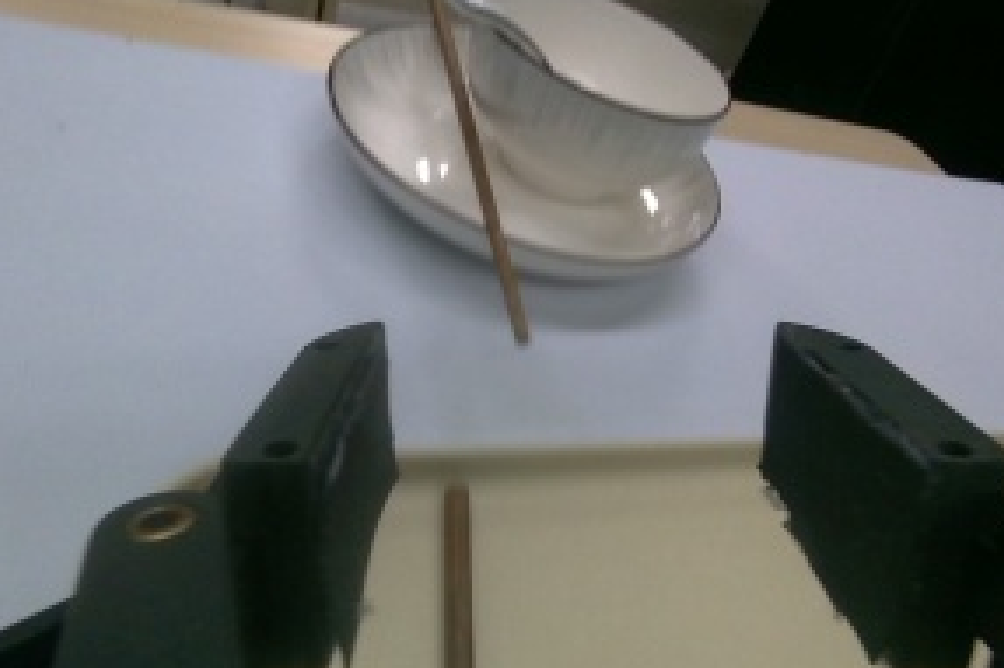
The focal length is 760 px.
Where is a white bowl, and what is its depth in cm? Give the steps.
Location: (603, 117)
Opposite edges: (473, 43), (698, 156)
Apparent size = sqrt((698 - 473)^2 + (156 - 43)^2) = 252 px
Actual size: about 10.2 cm
Distance from the camera = focal length * actual size / apparent size = 760 * 10.2 / 252 = 30.8 cm
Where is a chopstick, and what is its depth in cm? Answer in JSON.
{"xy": [495, 236], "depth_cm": 26.1}
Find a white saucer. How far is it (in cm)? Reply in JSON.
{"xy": [631, 225], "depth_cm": 34.3}
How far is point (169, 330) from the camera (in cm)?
23.6
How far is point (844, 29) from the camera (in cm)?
133.9
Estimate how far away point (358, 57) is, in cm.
34.0
